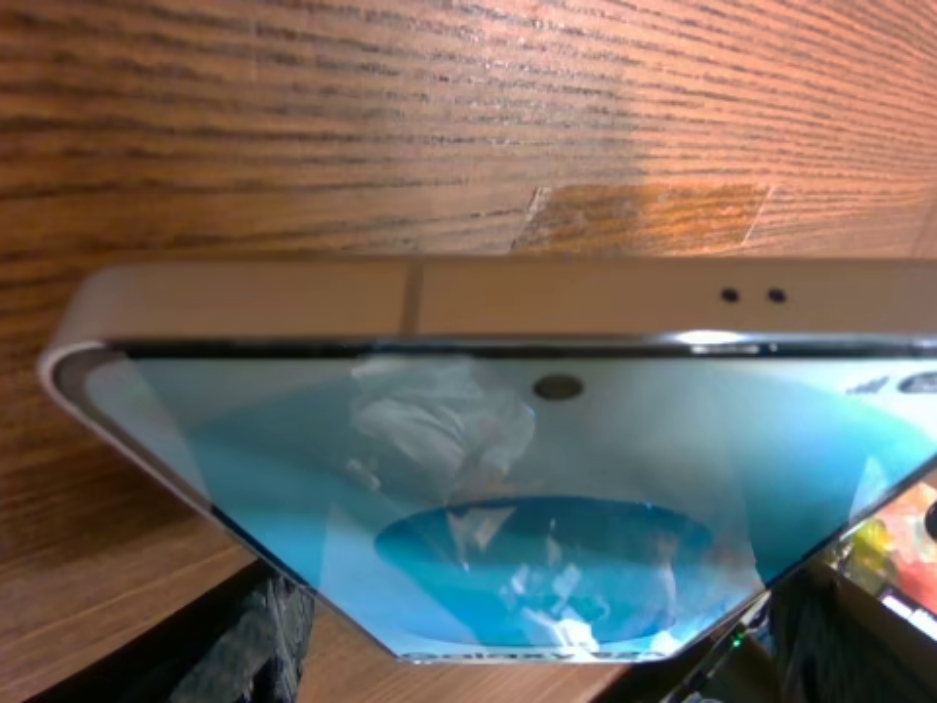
The planar move that aligns the end effector with the phone is 0.0 centimetres left and 3.9 centimetres up.
